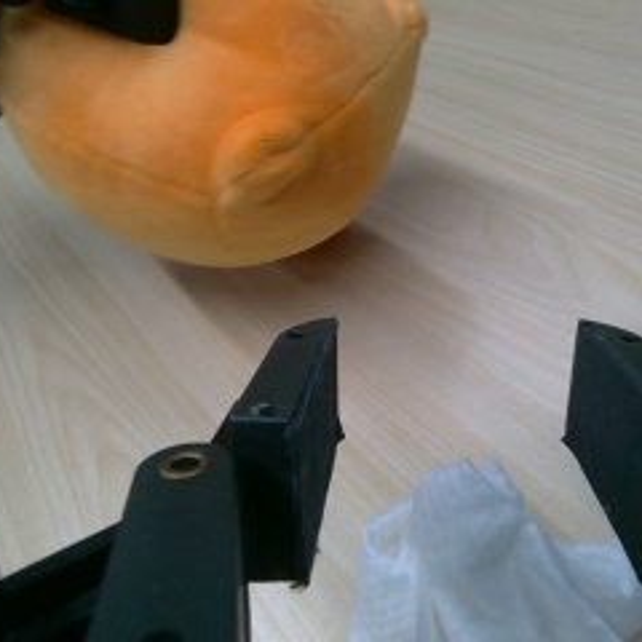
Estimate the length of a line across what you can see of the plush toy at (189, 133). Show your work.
Actual size ≈ 12.2 cm
Endpoints: (17, 133), (397, 133)
Apparent size = 397 - 17 = 380 px
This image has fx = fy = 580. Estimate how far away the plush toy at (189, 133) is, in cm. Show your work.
Distance = focal length * actual size / apparent size = 580 * 12.2 / 380 = 18.6 cm
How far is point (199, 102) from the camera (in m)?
0.169
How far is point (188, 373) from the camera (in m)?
0.230
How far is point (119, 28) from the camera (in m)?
0.170
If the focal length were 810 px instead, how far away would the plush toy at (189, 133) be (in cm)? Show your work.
Distance = focal length * actual size / apparent size = 810 * 12.2 / 380 = 26.0 cm
